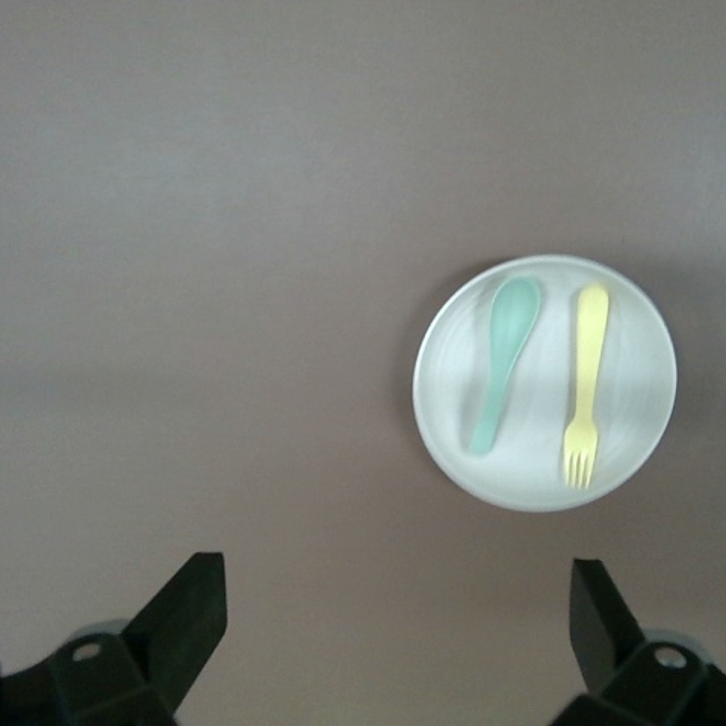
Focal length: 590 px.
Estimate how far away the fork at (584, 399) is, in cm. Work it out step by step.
Actual span: about 16.5 cm
Opposite edges: (575, 487), (596, 284)
Span in pixels = sqrt((596 - 575)^2 + (487 - 284)^2) = 204 px
Depth = focal length * actual span / span in pixels = 590 * 16.5 / 204 = 47.7 cm
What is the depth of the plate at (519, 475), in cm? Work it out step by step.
Actual span: about 20.1 cm
Opposite edges: (413, 383), (675, 383)
Span in pixels = 675 - 413 = 262 px
Depth = focal length * actual span / span in pixels = 590 * 20.1 / 262 = 45.3 cm
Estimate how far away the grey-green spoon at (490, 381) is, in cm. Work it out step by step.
Actual span: about 14.2 cm
Opposite edges: (469, 447), (525, 277)
Span in pixels = sqrt((525 - 469)^2 + (447 - 277)^2) = 179 px
Depth = focal length * actual span / span in pixels = 590 * 14.2 / 179 = 46.8 cm
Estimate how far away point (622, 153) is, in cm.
42.8
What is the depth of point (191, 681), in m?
0.128
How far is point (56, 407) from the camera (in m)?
0.470
